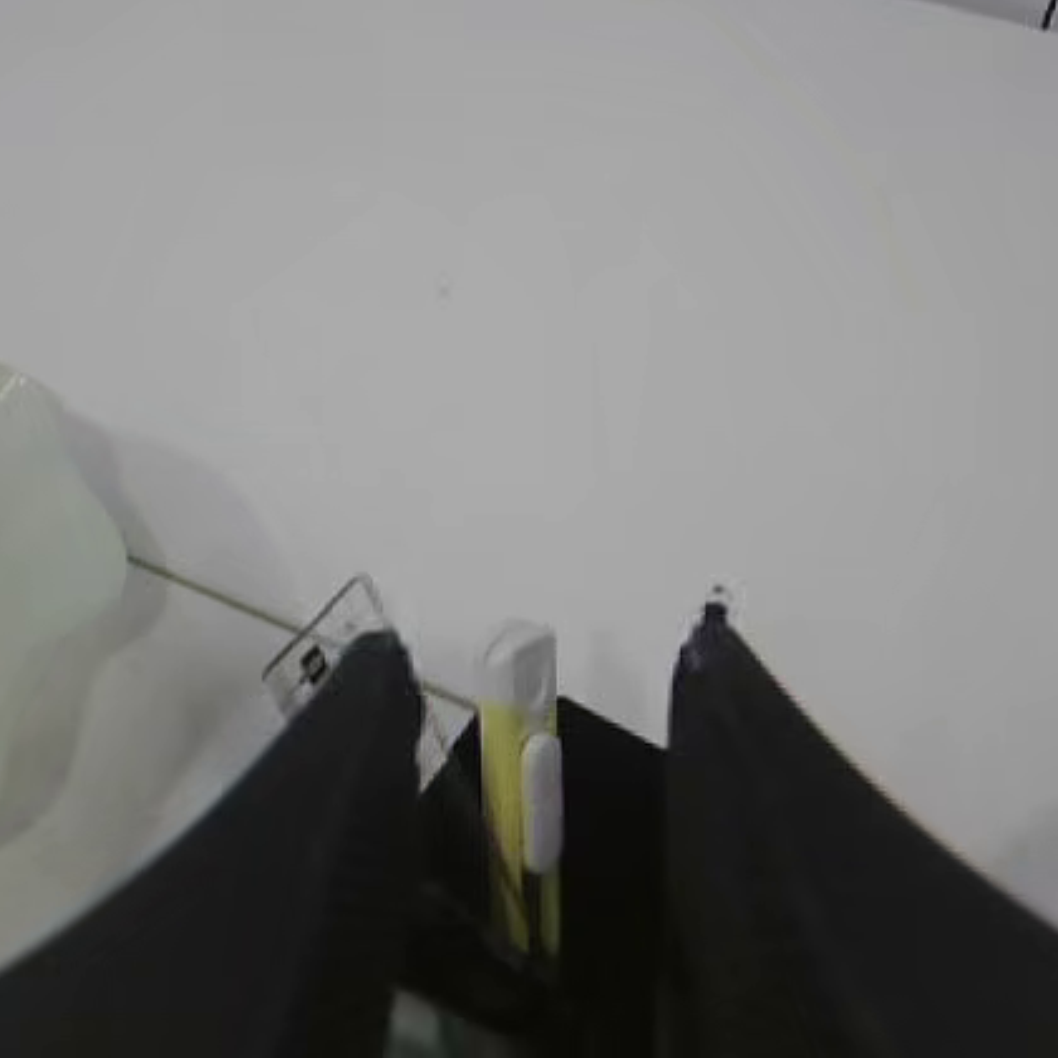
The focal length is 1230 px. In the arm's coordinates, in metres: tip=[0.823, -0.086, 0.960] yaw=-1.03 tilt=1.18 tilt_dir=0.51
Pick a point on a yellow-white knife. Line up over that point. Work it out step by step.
Yellow-white knife: pixel (520, 789)
Going straight down, the gripper lands at: (477, 1016)
Error right in the picture ~ 0.007 m
Error up in the picture ~ 0.038 m
Picture right, in the arm's axes = (cos(yaw), sin(yaw)) = (cos(-1.03), sin(-1.03)) = (0.515, -0.857)
Picture up, in the arm's axes = (-sin(yaw), cos(yaw)) = (0.857, 0.515)
Move = error right * picture right + error up * picture up = 0.007 * (0.515, -0.857) + 0.038 * (0.857, 0.515) = (0.036, 0.014) m
New position = tip + move = (0.823, -0.086) + (0.036, 0.014) = (0.859, -0.072) m
Length of the move = sqrt(0.036**2 + 0.014**2) = 0.039 m
Already lined up (within 0.02 m)? 0.039 >= 0.02, so no
